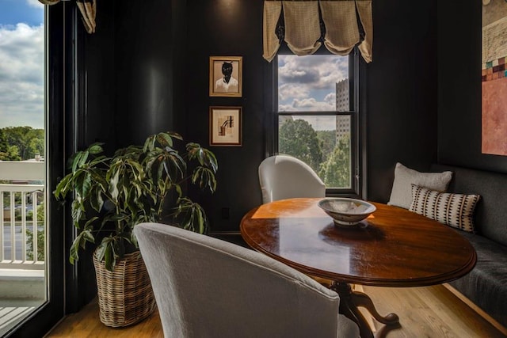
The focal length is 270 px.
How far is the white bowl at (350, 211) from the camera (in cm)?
143.2
